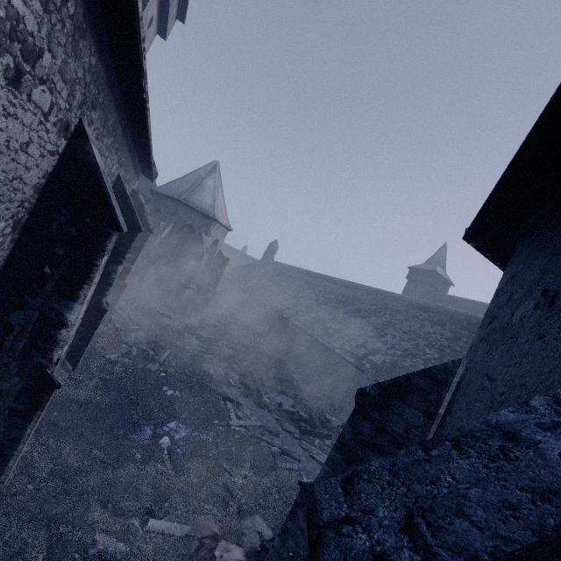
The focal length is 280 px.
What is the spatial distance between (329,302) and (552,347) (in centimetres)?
2470

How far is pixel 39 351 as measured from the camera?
4027 mm

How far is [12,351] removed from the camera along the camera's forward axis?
3.91m

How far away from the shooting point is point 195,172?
2214cm

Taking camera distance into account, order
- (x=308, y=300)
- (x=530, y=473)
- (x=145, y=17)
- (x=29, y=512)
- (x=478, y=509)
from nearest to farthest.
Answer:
(x=478, y=509) → (x=530, y=473) → (x=29, y=512) → (x=145, y=17) → (x=308, y=300)

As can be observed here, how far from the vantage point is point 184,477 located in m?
6.16

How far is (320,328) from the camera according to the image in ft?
72.5

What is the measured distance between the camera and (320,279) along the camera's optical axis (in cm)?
3491

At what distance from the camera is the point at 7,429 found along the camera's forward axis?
4.03 metres

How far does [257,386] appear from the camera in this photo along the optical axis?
43.8ft

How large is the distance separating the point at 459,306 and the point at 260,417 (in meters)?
29.6

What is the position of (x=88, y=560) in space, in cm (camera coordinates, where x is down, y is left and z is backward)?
(412, 283, -413)

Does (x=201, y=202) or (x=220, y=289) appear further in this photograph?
(x=220, y=289)

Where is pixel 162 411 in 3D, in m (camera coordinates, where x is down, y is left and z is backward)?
(3.96, 3.56, -8.47)

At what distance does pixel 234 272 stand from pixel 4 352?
1804 inches

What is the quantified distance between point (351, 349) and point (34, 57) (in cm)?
1844

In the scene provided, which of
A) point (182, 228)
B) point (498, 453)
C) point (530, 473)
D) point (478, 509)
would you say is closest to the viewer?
point (478, 509)

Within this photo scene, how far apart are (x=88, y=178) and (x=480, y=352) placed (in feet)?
19.0

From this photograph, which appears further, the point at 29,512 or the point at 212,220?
the point at 212,220

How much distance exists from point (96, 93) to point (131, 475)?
21.4ft

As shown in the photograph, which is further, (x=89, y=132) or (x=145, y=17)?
(x=145, y=17)

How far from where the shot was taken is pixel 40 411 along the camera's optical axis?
4.16m

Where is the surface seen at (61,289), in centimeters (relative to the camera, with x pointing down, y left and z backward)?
(13, 314, -402)
